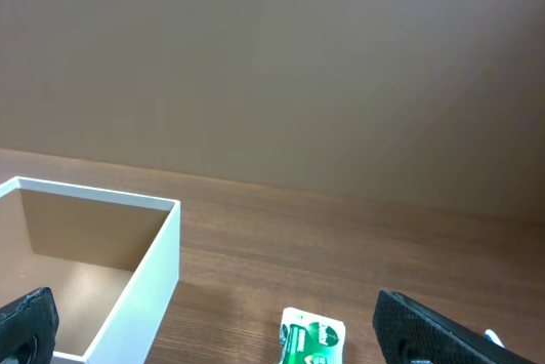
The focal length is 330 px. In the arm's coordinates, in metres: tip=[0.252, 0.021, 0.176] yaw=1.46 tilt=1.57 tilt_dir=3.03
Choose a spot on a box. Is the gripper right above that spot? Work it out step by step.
Box: pixel (80, 240)
Spot straight below the gripper: below the picture
Offset right in the picture ≈ -0.153 m
Offset up in the picture ≈ 0.244 m
Picture right, in the arm's axes = (cos(yaw), sin(yaw)) = (cos(1.46), sin(1.46)) = (0.111, 0.994)
Picture up, in the arm's axes = (-sin(yaw), cos(yaw)) = (-0.994, 0.111)
Move = offset right · picture right + offset up · picture up = -0.153 · (0.111, 0.994) + 0.244 · (-0.994, 0.111) = (-0.260, -0.125) m
Goal = tip + move = (0.252, 0.021) + (-0.260, -0.125) = (-0.008, -0.104) m
Length of the move = √((-0.260)² + (-0.125)²) = 0.288 m
Lined up (within 0.02 m)? 0.288 ≥ 0.02, so no
